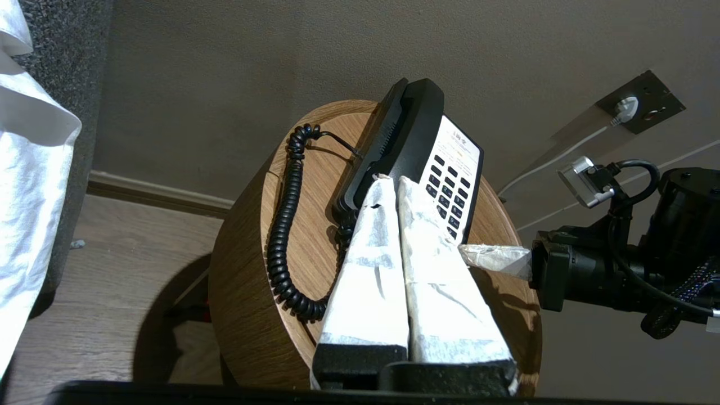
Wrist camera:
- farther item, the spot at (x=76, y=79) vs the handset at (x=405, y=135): the handset at (x=405, y=135)
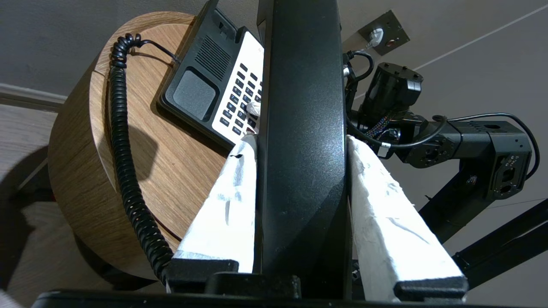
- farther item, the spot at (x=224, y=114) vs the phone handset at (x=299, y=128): the spot at (x=224, y=114)
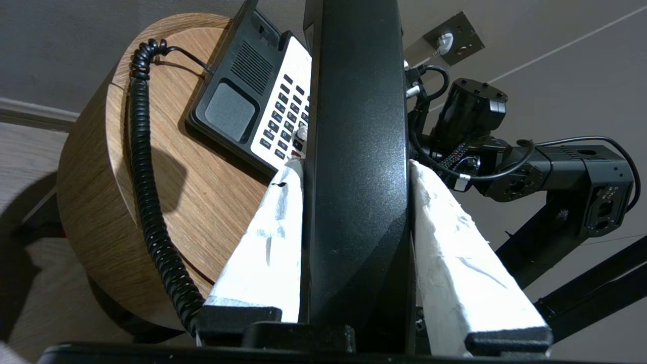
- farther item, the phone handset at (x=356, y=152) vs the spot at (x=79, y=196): the spot at (x=79, y=196)
